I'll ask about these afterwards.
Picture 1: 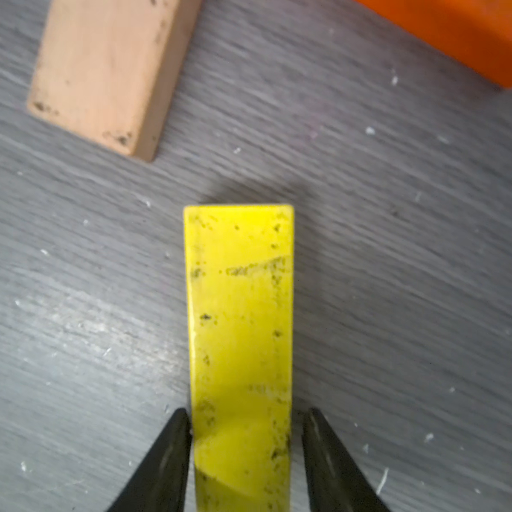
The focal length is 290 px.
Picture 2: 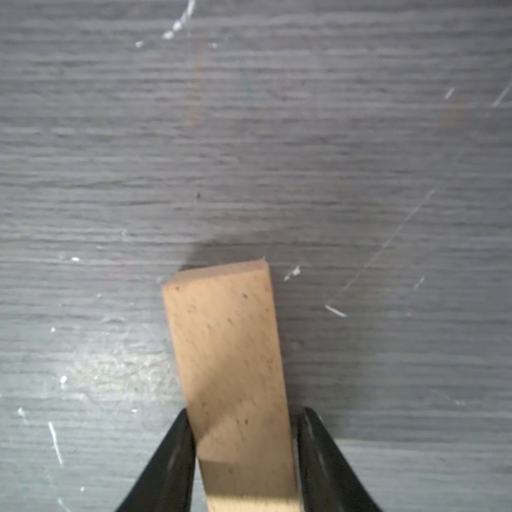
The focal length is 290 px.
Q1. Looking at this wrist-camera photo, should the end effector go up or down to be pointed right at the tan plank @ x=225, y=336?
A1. Up

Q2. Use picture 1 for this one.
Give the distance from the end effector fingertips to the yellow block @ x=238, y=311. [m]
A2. 0.043 meters

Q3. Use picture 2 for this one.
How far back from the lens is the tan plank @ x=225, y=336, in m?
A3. 0.076 meters

